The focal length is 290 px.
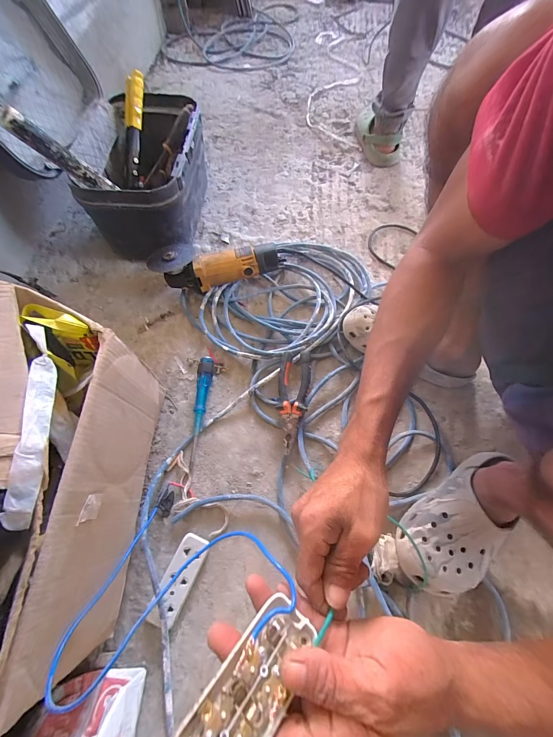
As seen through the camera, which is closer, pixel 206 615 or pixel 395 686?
pixel 395 686

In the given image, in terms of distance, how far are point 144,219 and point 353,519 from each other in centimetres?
61.8

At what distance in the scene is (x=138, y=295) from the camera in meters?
0.63

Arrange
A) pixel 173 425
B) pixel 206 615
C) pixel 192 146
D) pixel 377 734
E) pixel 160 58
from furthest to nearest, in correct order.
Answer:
pixel 160 58
pixel 192 146
pixel 173 425
pixel 206 615
pixel 377 734

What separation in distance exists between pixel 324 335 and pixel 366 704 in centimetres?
49.2

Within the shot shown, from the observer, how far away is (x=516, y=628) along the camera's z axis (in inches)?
16.21

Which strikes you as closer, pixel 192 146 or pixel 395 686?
pixel 395 686

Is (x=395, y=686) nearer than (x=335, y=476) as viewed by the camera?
Yes

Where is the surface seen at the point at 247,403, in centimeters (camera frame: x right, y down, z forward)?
(-5.4, 6.5, 53.9)

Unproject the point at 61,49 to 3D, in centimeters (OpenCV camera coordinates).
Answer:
(-42.0, -62.3, 57.5)

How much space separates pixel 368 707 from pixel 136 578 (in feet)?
1.24

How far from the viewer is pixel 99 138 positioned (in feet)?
1.95

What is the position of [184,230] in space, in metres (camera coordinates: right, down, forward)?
(-0.202, -0.305, 0.651)

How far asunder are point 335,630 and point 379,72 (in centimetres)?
149.3

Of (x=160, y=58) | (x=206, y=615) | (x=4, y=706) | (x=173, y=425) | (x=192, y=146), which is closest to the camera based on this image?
(x=4, y=706)

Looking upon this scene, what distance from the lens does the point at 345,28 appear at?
1163 millimetres

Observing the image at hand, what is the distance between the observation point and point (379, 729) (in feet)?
0.52

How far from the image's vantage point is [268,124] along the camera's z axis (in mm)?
904

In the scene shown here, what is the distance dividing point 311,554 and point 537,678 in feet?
0.51

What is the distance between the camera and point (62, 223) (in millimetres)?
701

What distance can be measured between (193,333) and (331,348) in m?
0.28

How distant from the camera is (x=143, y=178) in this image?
0.70 meters

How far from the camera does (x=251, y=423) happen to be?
0.53 meters
